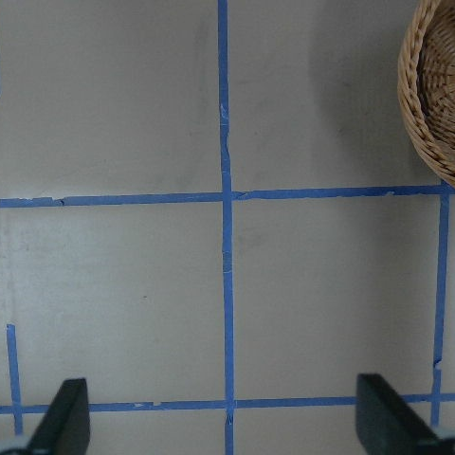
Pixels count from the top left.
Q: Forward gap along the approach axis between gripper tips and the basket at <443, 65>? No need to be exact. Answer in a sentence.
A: Projected onto the approach axis, the distance from the fingertips to the basket at <443, 65> comes to 30 cm.
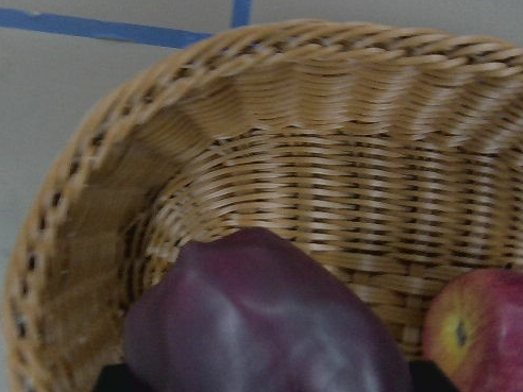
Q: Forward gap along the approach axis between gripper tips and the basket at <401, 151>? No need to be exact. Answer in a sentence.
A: Projected onto the approach axis, the distance from the fingertips to the basket at <401, 151> comes to 12 cm.
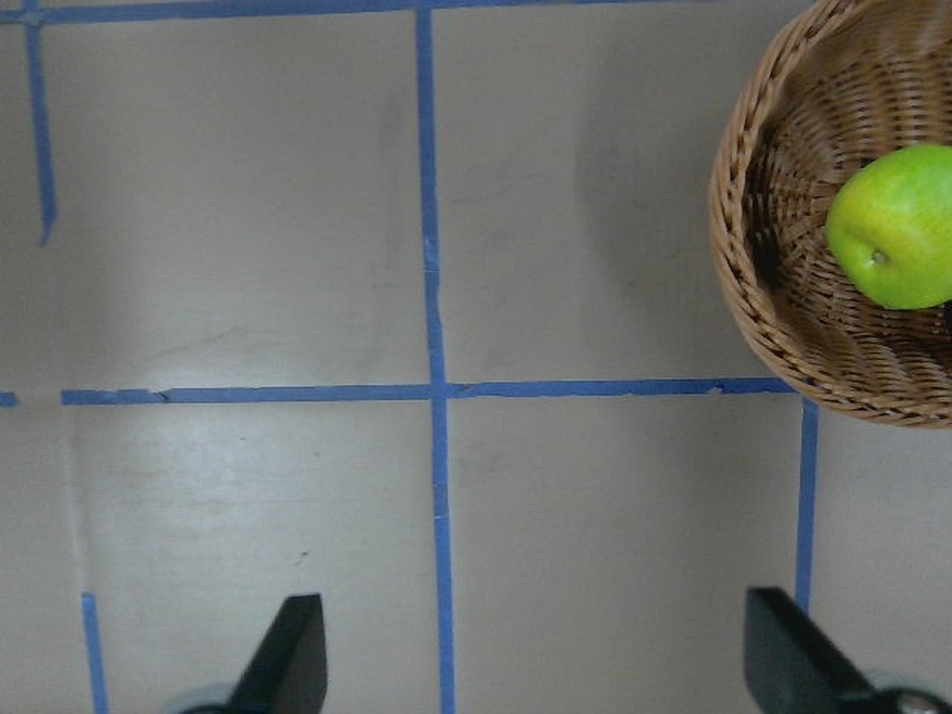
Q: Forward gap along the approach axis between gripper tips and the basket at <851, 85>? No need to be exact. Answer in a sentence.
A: Projected onto the approach axis, the distance from the fingertips to the basket at <851, 85> comes to 25 cm.
